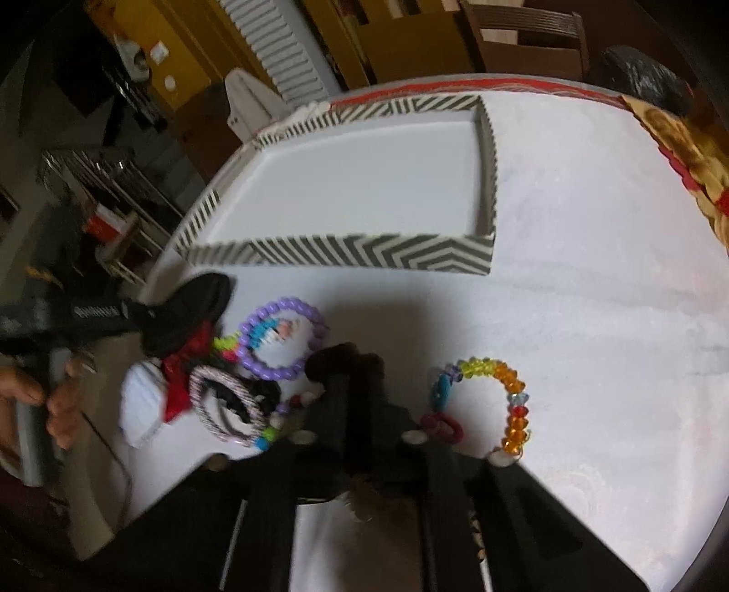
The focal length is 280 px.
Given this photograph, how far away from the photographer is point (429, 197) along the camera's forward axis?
0.688 ft

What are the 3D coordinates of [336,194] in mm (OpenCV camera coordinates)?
(-15, -114, 255)

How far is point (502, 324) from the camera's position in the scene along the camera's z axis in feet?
0.478

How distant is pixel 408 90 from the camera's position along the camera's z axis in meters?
0.356

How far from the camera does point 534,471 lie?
0.334 ft

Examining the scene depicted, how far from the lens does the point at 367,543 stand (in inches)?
4.45

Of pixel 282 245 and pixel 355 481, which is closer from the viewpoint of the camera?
pixel 355 481

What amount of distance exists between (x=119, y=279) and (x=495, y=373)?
373.2 cm

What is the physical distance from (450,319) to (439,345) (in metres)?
0.017

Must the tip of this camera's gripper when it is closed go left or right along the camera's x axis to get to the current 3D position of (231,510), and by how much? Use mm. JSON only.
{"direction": "left", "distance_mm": 36}

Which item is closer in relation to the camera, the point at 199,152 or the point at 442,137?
the point at 442,137

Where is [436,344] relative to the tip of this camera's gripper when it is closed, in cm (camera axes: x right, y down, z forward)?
(4.7, -1.7, 2.7)

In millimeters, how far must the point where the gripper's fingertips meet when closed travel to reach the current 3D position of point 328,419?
42

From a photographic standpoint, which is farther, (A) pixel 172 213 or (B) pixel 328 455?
(A) pixel 172 213

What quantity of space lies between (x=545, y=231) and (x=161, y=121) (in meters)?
3.992

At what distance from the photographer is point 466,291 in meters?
0.163

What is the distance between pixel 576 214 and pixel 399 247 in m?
0.151

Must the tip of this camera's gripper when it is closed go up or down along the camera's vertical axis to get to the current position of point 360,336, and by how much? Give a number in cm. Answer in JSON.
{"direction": "up", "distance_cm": 2.1}

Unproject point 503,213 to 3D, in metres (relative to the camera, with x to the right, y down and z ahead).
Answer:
(0.115, -0.075, 0.180)

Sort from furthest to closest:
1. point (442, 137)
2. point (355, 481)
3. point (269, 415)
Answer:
point (442, 137), point (269, 415), point (355, 481)

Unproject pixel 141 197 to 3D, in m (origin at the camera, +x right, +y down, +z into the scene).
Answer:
(-1.761, -0.951, 1.692)

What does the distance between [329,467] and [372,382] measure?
4.5cm

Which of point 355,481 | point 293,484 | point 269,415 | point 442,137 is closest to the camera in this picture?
point 293,484

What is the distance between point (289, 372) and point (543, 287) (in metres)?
0.173

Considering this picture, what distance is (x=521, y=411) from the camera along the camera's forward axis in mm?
116

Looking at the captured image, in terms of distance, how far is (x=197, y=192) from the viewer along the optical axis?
206.7 cm

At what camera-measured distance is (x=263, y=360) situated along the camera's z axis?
193 millimetres
